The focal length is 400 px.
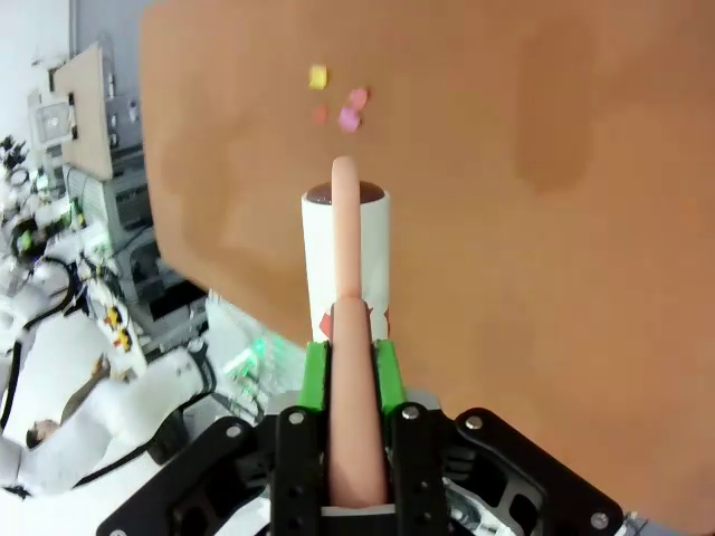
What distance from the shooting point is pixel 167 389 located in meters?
0.772

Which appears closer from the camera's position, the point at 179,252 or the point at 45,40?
the point at 179,252

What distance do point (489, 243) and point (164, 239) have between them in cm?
75.5

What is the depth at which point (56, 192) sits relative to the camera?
271.2cm

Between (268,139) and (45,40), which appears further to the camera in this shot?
(45,40)

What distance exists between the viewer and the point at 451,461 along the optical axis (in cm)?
10.7

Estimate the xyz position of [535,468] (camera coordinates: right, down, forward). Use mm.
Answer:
(46, 50, 89)

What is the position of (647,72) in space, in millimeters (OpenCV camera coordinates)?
(227, -159, 230)

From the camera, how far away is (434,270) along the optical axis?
0.434 metres

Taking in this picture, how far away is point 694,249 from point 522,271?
168 mm

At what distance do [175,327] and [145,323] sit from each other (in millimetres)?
224

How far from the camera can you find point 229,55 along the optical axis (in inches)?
20.35

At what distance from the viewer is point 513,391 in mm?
418

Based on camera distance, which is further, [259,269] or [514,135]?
[259,269]

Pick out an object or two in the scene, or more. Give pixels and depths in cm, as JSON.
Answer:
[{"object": "scraps", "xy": [360, 97], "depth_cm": 41.0}]

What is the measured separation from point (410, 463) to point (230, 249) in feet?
2.110

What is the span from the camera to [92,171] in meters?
1.623

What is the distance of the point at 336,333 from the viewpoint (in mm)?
154
